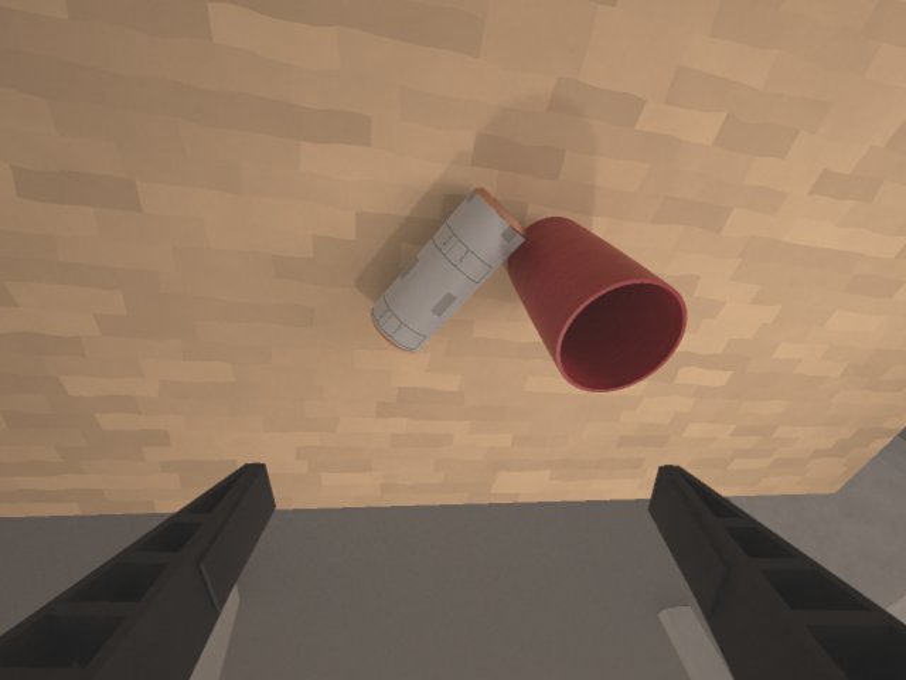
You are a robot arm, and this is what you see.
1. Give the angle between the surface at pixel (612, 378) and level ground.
89 degrees
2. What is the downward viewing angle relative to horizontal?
55 degrees
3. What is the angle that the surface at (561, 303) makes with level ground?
89 degrees
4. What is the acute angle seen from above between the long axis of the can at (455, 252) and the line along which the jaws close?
47 degrees
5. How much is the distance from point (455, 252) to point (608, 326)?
5 inches
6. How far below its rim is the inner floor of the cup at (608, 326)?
5 inches
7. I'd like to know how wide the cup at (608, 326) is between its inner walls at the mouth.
3 inches
